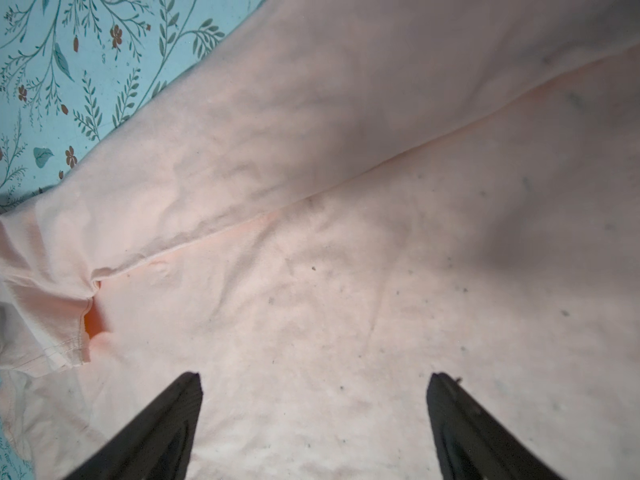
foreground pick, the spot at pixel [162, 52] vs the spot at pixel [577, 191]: spot at pixel [577, 191]
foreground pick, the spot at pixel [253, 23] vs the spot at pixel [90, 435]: spot at pixel [253, 23]
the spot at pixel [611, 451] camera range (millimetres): 121
